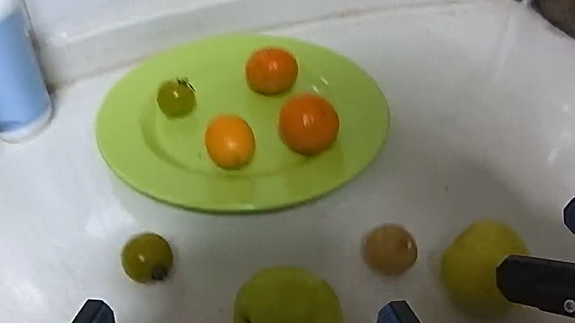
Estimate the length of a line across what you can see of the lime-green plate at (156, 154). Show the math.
Real size ≈ 21.5 cm
Edges: (96, 123), (388, 123)
Size in pixels = 388 − 96 = 292 px
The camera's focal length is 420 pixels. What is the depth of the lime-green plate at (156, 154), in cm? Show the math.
Distance = focal length × real size ÷ size in pixels = 420 × 21.5 ÷ 292 = 30.9 cm
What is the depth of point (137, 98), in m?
0.330
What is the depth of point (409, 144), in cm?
30.3
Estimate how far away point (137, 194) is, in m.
0.278
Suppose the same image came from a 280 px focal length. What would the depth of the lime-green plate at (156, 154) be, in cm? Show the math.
Distance = focal length × real size ÷ size in pixels = 280 × 21.5 ÷ 292 = 20.6 cm
